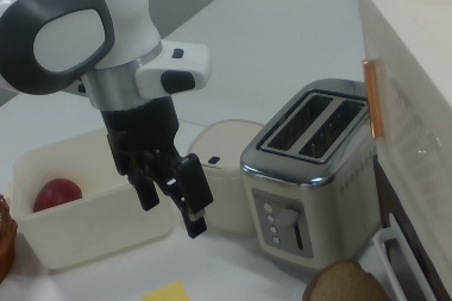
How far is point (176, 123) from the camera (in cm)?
75.4
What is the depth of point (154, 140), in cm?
73.3
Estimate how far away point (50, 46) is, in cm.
60.6
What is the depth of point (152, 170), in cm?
75.9
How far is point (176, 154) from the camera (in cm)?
75.0
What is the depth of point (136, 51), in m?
0.686
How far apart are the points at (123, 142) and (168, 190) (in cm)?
7.1
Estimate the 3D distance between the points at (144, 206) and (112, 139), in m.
0.130
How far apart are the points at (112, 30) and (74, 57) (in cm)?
5.5
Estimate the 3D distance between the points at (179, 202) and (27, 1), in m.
0.271
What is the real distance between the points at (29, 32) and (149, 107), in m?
0.167
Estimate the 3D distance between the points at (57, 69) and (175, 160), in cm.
17.6
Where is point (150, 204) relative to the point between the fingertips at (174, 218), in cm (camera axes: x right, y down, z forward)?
-3.0, -1.3, 2.9
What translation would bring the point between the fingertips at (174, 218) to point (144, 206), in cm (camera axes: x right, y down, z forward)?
-3.6, -1.1, 2.4
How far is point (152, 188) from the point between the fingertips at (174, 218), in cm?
4.9
